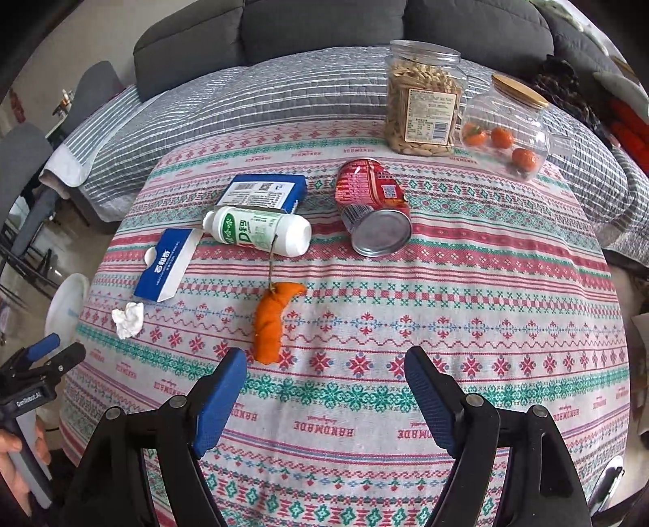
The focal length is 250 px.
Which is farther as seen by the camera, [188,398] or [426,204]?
[426,204]

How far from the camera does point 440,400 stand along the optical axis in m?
0.07

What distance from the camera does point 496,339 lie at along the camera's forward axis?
16.2cm

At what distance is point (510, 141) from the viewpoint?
0.26 metres

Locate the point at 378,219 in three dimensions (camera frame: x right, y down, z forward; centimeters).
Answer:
(3.8, -4.8, 17.7)

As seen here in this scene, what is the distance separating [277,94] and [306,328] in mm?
408

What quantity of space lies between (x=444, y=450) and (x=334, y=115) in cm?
44.8

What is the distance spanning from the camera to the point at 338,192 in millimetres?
205

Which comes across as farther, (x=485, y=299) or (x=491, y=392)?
(x=485, y=299)

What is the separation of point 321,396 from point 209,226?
0.19 meters

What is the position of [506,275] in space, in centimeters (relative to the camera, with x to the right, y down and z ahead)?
(16.4, -0.8, 18.5)

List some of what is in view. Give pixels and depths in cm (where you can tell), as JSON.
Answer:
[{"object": "white bottle", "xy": [260, 231], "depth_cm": 20.4}, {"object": "open blue carton", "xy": [166, 270], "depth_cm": 21.7}, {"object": "crumpled white tissue", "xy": [129, 319], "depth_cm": 19.8}, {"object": "orange peel", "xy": [272, 322], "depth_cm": 17.9}, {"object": "red can", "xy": [371, 203]}]

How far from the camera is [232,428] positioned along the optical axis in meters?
0.16

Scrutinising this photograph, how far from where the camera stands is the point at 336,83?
32.0cm

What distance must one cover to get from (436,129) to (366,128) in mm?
114

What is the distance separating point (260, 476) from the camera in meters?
0.14

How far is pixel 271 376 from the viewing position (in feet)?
0.58

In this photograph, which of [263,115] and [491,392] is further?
[263,115]
